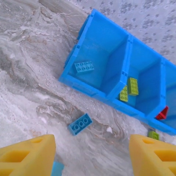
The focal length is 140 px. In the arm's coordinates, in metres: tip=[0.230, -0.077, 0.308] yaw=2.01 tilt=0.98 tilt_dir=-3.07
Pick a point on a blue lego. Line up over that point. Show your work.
Blue lego: pixel (80, 124)
Where the gripper would land: (32, 151)
Gap right in the image ≈ 0.111 m
Gap up in the image ≈ 0.070 m
Image right, in the arm's axes = (cos(yaw), sin(yaw)) = (cos(2.01), sin(2.01)) = (-0.425, 0.905)
Image up, in the arm's axes = (-sin(yaw), cos(yaw)) = (-0.905, -0.425)
Move = gap right × image right + gap up × image up = 0.111 × (-0.425, 0.905) + 0.070 × (-0.905, -0.425) = (-0.111, 0.071) m
New position = tip + move = (0.230, -0.077) + (-0.111, 0.071) = (0.119, -0.006) m
Distance to move = √((-0.111)² + 0.071²) = 0.132 m
Lined up before the move (within 0.02 m)? 0.132 ≥ 0.02, so no
